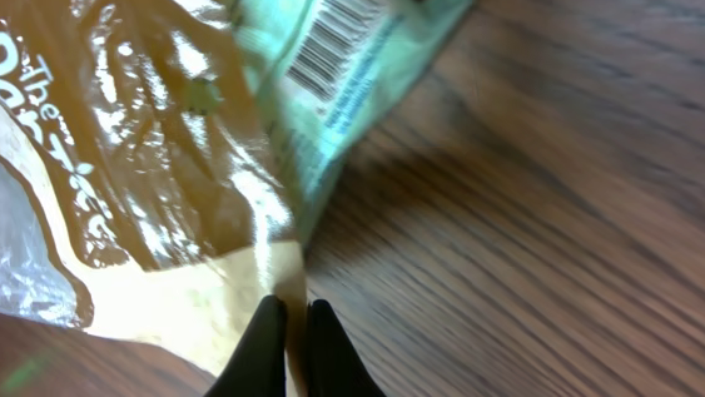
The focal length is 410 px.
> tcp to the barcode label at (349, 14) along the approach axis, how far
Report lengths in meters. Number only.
0.015
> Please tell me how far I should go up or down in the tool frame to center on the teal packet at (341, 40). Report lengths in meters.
0.061 up
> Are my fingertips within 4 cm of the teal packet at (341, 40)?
No.
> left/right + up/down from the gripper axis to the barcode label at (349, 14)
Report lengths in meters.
0.008 to the right / 0.066 up
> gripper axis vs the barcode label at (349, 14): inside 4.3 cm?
No.
